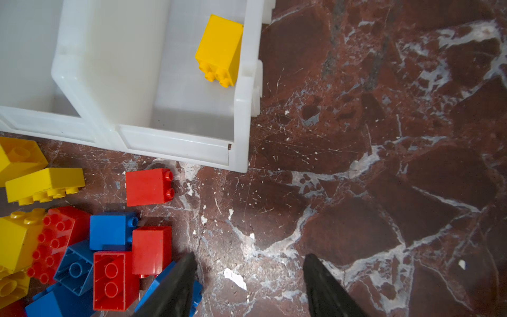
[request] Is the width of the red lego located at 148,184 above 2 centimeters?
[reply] Yes
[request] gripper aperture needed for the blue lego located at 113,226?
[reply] 4.2 centimeters
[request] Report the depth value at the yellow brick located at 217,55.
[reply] 15.2 centimeters
